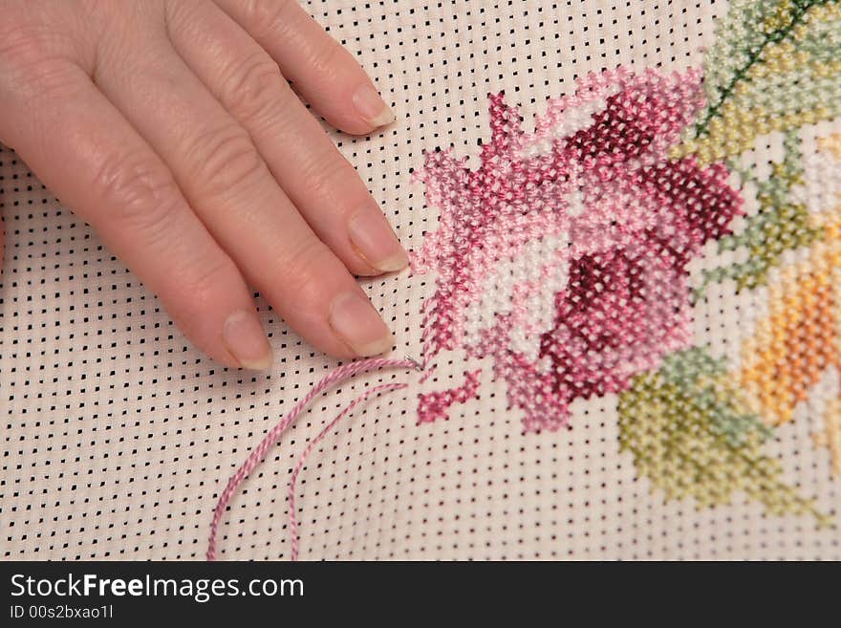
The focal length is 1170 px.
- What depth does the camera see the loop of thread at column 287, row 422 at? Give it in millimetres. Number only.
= 254
